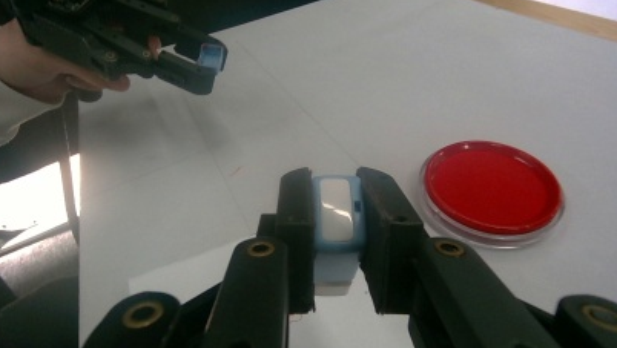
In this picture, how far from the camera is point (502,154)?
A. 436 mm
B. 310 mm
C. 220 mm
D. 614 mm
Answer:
C.
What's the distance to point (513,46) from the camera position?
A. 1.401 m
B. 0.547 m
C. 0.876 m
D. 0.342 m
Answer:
D.
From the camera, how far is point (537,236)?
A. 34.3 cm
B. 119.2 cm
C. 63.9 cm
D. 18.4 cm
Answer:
D.
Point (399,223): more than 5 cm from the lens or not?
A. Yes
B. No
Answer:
A.
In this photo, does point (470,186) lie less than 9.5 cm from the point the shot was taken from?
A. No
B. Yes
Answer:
A.
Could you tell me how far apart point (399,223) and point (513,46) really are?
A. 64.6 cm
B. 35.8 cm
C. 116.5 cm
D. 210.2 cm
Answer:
B.
